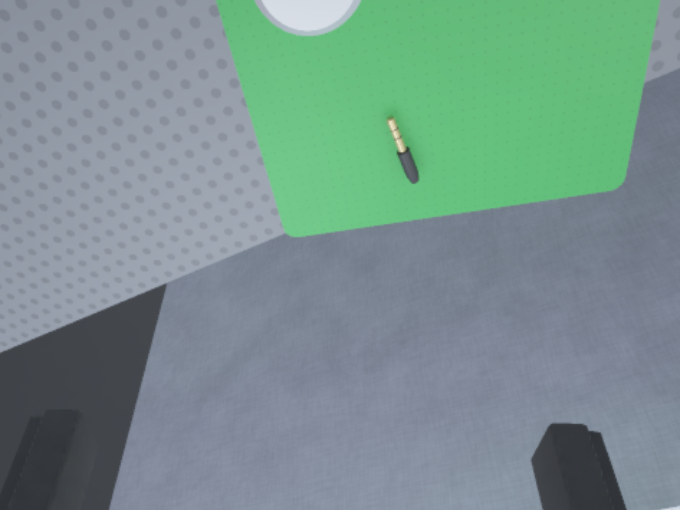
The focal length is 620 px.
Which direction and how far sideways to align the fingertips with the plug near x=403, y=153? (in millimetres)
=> right by 60 millimetres
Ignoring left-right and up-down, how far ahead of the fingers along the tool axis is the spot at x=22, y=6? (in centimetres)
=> around 37.2 centimetres
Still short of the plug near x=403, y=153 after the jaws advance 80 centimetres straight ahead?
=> no
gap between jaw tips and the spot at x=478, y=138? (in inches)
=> around 16.6 inches
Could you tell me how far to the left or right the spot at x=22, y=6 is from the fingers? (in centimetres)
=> left by 20.1 centimetres
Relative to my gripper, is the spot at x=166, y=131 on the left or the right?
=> left
